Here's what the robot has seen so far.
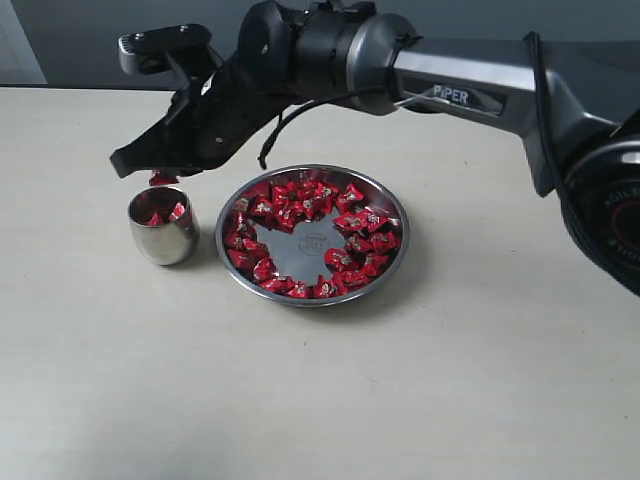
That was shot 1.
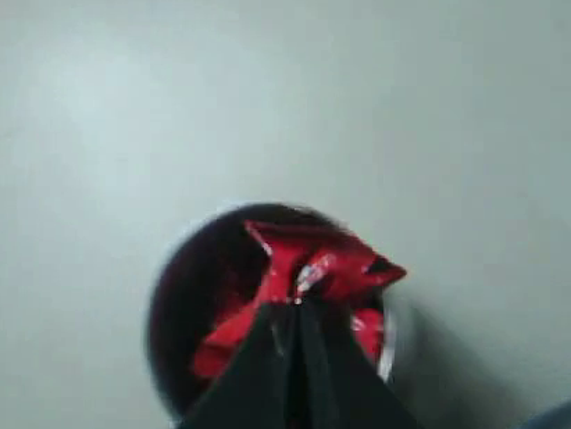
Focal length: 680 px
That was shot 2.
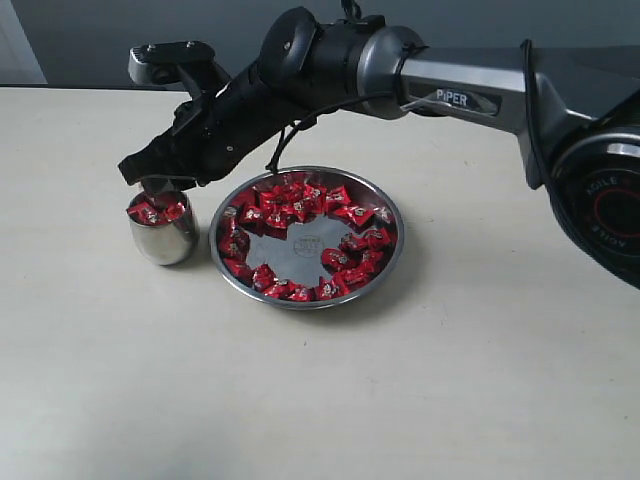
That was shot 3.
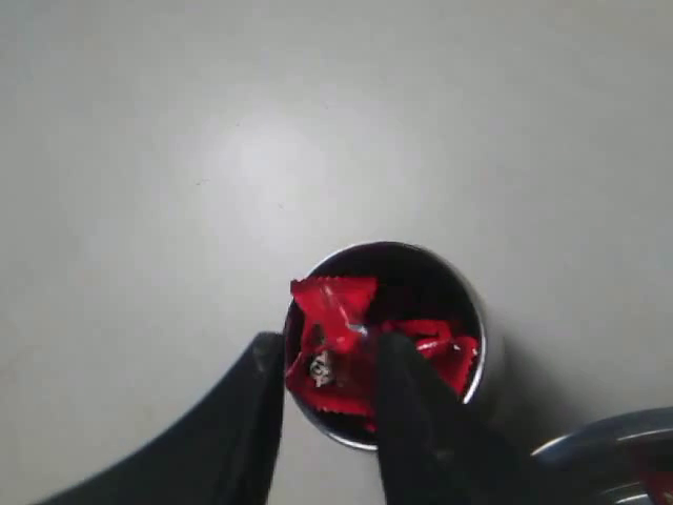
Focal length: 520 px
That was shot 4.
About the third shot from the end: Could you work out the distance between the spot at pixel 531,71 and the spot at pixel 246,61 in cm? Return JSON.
{"answer_cm": 12}
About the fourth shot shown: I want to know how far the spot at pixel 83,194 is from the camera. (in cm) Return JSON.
{"answer_cm": 34}
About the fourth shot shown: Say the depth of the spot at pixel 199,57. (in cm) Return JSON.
{"answer_cm": 35}
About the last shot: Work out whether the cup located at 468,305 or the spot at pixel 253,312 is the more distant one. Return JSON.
{"answer": "spot at pixel 253,312"}
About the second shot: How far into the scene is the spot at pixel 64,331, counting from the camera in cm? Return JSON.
{"answer_cm": 28}
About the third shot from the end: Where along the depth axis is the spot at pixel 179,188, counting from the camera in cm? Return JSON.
{"answer_cm": 29}
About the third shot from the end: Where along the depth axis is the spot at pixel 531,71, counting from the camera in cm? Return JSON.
{"answer_cm": 27}
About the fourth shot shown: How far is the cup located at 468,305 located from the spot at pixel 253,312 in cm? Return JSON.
{"answer_cm": 14}
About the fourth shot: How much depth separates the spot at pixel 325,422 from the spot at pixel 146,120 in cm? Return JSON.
{"answer_cm": 18}
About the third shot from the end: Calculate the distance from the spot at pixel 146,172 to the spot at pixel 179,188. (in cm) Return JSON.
{"answer_cm": 2}
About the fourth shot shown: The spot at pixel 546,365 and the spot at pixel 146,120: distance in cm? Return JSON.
{"answer_cm": 28}
